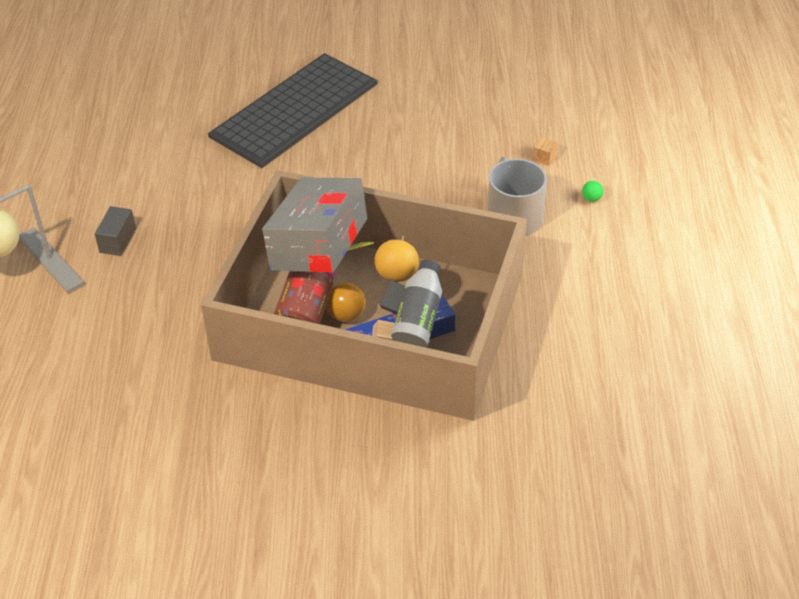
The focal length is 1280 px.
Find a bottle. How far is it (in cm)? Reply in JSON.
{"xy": [419, 306], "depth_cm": 179.2}
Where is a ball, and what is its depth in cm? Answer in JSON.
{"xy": [593, 190], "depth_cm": 209.1}
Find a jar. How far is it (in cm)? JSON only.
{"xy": [305, 295], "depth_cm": 185.6}
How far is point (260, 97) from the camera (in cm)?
229.5
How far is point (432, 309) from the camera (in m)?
1.802
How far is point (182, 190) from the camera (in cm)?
214.9
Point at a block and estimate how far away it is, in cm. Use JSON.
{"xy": [115, 230], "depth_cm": 202.0}
